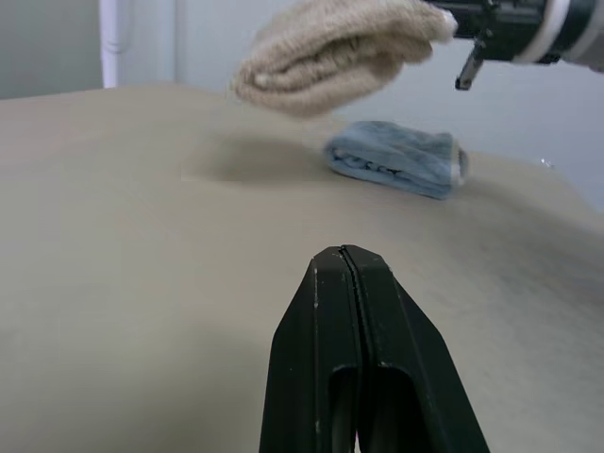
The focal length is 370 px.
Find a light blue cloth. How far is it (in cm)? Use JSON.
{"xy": [396, 159], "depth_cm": 40.7}
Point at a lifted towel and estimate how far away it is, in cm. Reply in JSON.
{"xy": [331, 52], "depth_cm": 25.8}
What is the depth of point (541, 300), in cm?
25.3
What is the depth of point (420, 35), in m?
0.245
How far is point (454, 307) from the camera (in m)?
0.231
